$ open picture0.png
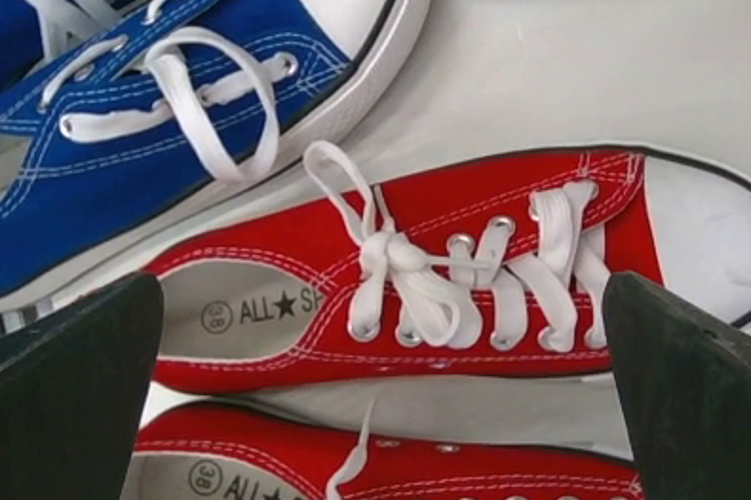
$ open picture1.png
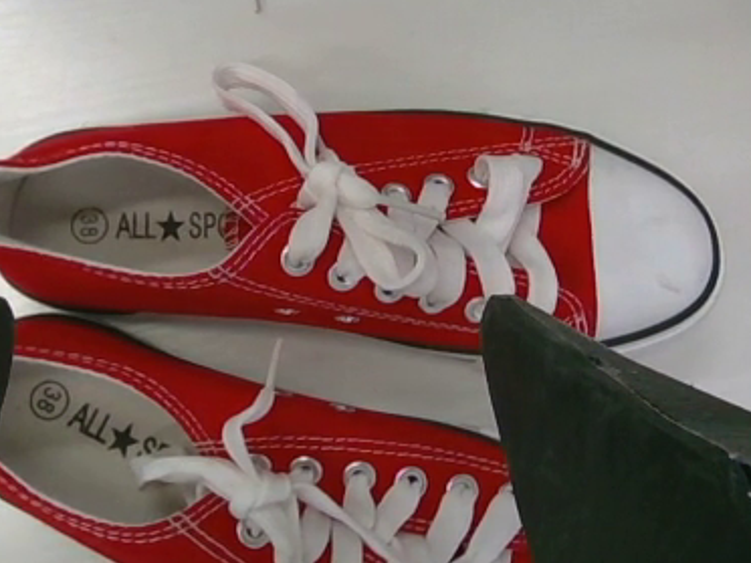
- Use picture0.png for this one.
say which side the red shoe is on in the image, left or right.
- right
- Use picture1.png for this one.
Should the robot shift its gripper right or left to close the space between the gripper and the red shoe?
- left
